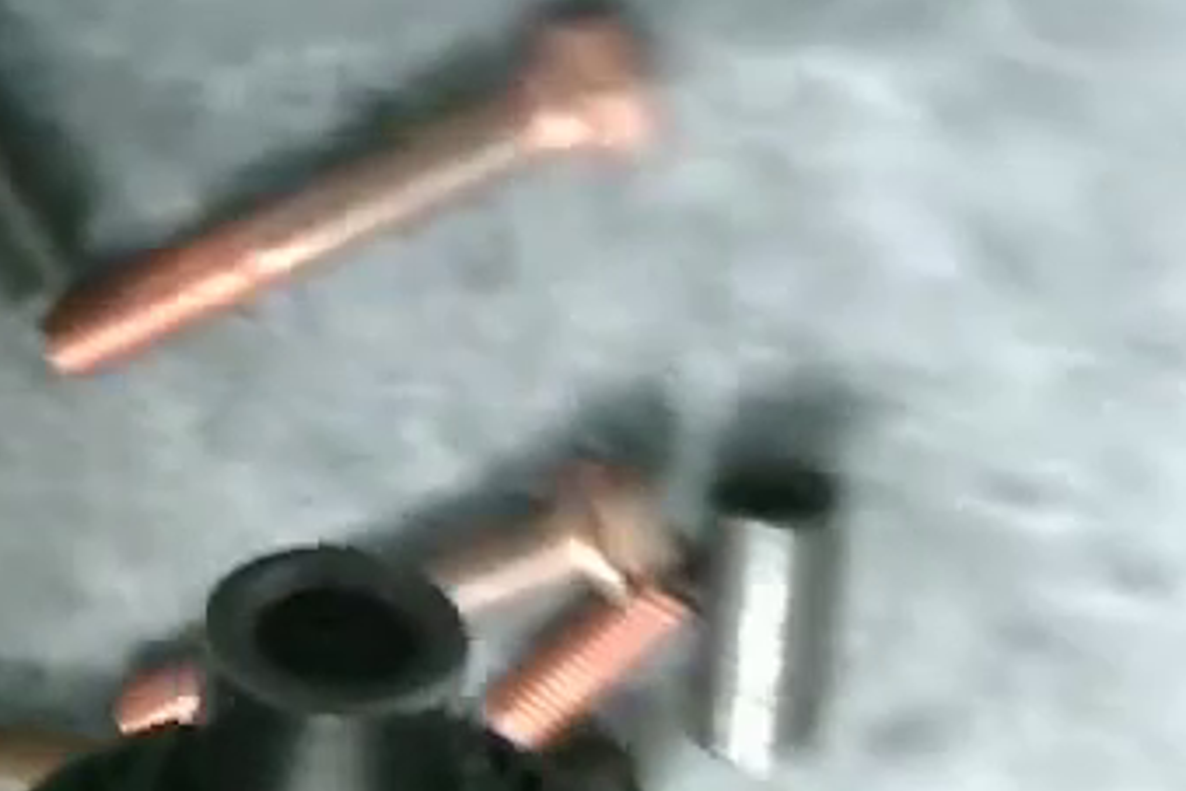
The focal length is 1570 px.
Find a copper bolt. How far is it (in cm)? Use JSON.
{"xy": [575, 96], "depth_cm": 16.1}
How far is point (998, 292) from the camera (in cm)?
18.2
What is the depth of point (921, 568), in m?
0.20
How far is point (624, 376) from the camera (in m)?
0.19
